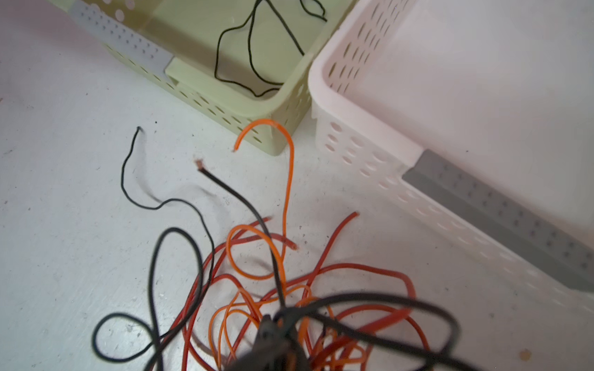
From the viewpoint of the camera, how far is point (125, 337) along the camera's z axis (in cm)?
16.0

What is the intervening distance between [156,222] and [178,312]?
0.068 m

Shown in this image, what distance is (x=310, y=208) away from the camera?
0.611 feet

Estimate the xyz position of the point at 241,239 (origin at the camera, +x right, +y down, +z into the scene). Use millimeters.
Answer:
(-45, 40, 179)

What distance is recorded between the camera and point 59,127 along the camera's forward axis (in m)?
0.203

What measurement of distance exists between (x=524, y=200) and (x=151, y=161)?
0.965 feet

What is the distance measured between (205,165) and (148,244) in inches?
2.98

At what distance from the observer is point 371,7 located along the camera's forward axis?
135 mm

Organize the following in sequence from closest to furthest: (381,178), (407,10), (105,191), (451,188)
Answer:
(451,188) < (381,178) < (105,191) < (407,10)

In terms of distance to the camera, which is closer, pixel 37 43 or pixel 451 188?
pixel 451 188

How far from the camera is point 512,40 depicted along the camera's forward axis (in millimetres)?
222

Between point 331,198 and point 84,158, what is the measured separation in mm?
223

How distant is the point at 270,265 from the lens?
0.573 feet

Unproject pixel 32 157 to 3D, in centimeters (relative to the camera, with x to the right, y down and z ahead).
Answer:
(-24.7, -2.5, 19.5)

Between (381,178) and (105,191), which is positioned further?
(105,191)

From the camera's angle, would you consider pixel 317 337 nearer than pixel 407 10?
Yes

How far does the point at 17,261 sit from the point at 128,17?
0.227 metres

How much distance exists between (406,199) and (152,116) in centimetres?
22.2

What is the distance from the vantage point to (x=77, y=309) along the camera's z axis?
0.164 metres

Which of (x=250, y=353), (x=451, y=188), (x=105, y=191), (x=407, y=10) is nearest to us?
(x=250, y=353)

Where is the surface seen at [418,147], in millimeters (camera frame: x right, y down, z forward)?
(53, -15, 110)

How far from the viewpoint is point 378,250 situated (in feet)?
0.589

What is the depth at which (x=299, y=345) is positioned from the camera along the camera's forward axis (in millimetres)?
73
